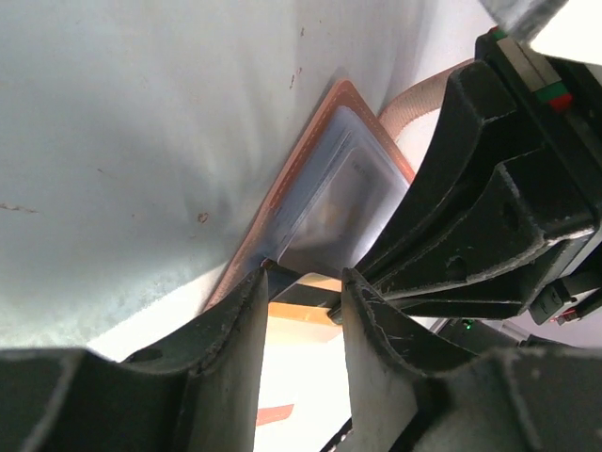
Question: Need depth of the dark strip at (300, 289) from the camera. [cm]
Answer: About 16.3cm from the camera.

